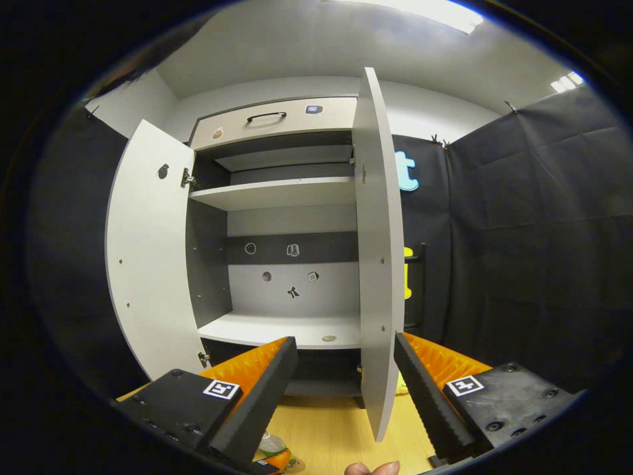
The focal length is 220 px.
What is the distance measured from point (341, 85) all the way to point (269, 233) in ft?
5.159

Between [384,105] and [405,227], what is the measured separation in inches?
37.47

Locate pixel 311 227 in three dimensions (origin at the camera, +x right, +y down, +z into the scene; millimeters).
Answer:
(-19, -42, 774)

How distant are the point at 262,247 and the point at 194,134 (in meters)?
0.522

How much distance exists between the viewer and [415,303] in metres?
1.040

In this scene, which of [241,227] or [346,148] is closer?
[346,148]

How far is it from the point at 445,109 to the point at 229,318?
2.236m

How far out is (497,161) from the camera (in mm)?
710

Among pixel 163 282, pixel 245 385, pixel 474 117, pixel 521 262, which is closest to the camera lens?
pixel 245 385

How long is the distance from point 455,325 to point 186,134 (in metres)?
2.442

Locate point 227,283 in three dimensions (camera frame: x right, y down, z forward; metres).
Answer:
(-0.355, 0.199, 0.762)

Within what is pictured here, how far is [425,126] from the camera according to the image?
121.3 cm

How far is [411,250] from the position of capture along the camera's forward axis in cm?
106.6

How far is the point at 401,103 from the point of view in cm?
125.1

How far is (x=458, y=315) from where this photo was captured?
0.938 m

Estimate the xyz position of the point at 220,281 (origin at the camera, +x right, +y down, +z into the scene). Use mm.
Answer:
(-359, 179, 711)

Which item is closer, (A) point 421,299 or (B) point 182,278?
(B) point 182,278

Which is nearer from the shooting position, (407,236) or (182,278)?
(182,278)

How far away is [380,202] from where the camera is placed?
0.245m

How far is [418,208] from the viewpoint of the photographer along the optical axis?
42.75 inches

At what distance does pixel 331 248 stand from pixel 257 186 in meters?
0.375

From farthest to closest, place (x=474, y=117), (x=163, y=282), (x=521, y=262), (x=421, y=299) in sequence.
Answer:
(x=474, y=117), (x=421, y=299), (x=521, y=262), (x=163, y=282)

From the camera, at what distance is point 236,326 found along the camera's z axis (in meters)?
0.590
